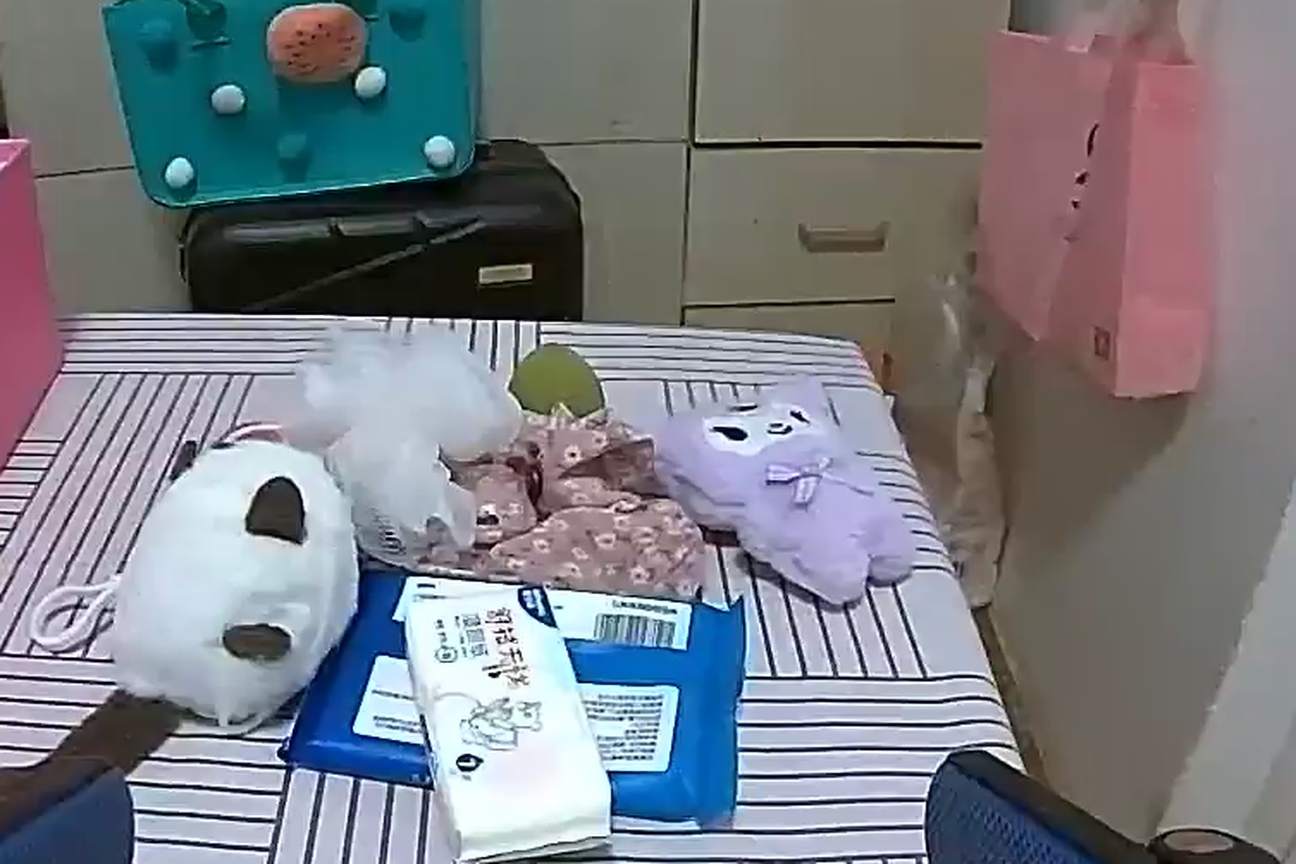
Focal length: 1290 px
Along its longest axis, the purple plush at x=768, y=472 measures 9.5 cm.
Along the camera's viewing axis, the purple plush at x=768, y=472 is 42.3 cm out.
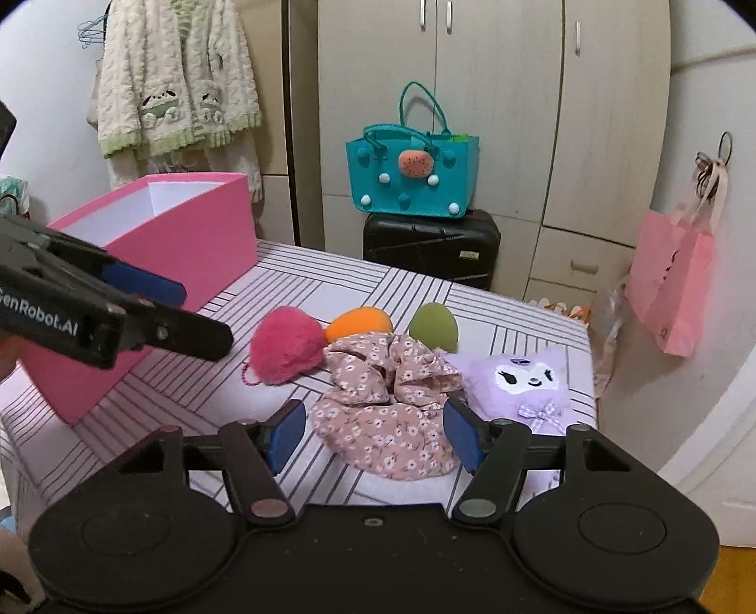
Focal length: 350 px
Along the camera's viewing axis, the orange egg-shaped sponge at x=358, y=320 is 25.2 cm out.
